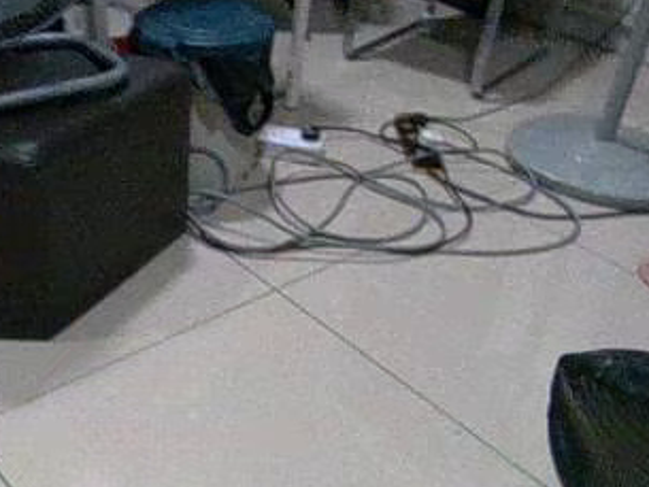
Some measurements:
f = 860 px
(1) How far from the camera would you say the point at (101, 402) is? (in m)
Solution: Somewhere near 1.1 meters.
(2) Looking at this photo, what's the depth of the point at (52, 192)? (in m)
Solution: It's 1.1 meters away.
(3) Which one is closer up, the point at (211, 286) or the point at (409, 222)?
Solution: The point at (211, 286) is closer.
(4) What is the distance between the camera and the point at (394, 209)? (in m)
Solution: Roughly 1.6 meters.
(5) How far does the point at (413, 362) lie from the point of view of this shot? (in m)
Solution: I'd estimate 1.2 meters.
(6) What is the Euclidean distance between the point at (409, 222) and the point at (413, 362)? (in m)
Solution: approx 0.4 meters
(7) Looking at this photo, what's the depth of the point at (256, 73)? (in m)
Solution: Estimated at 1.4 meters.
